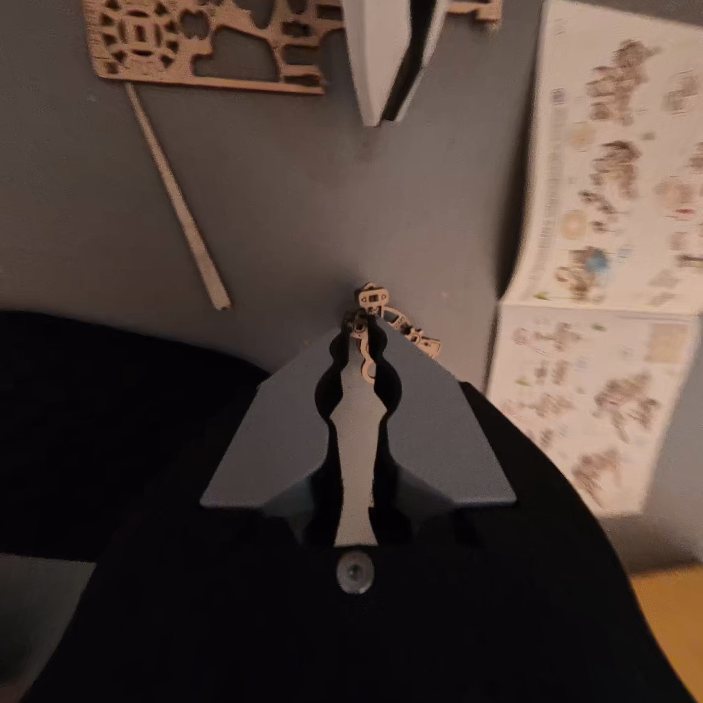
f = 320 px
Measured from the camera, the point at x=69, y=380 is 6.0 in away.
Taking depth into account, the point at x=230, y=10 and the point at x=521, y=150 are 6.1 in apart.
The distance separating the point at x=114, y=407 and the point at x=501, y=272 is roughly 8.7 in.
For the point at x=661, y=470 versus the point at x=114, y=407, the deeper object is the point at x=661, y=470.
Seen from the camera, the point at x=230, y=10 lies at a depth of 5.5 in.
